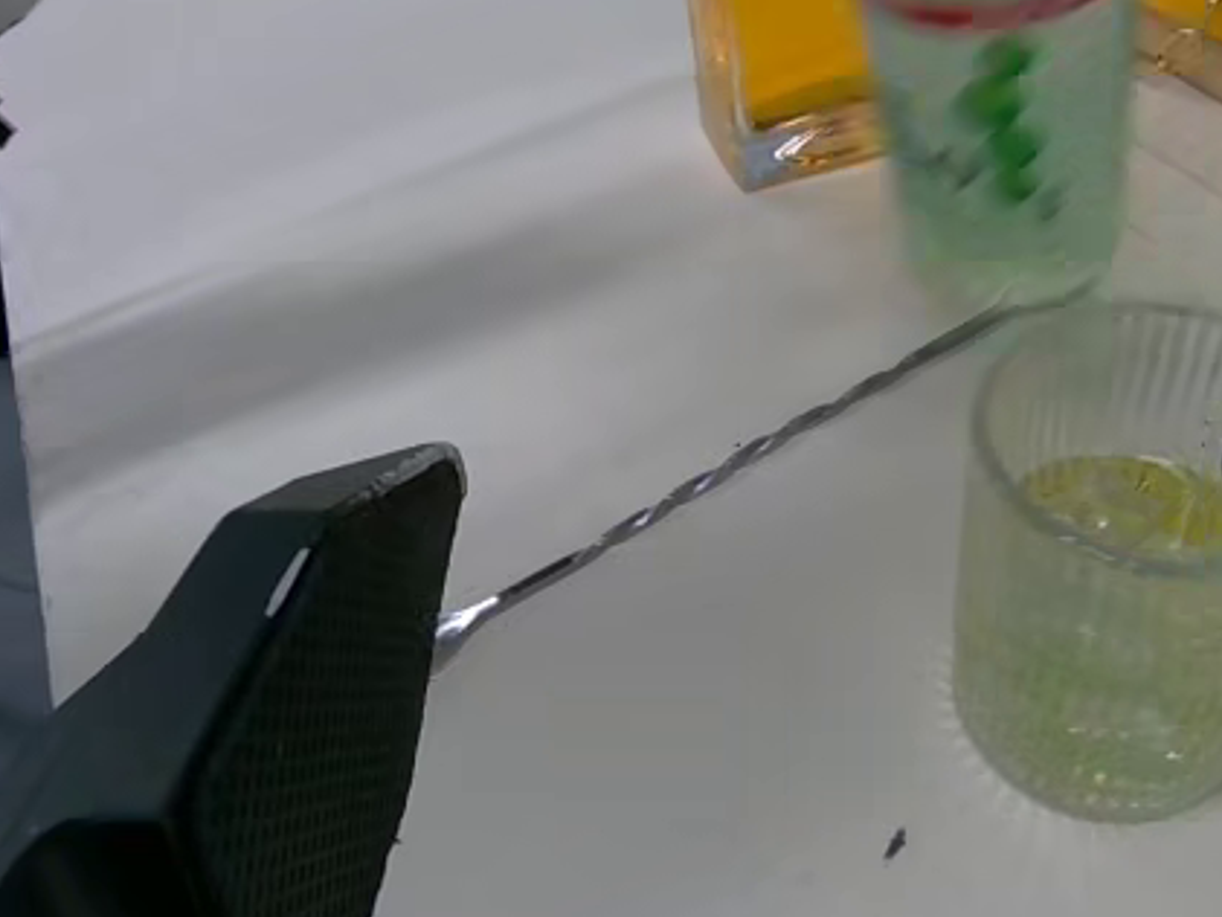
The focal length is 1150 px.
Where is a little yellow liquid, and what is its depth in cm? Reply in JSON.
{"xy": [1110, 663], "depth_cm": 20.3}
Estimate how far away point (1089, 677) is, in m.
0.208
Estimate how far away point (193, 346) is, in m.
0.382
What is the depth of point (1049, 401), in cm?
23.4
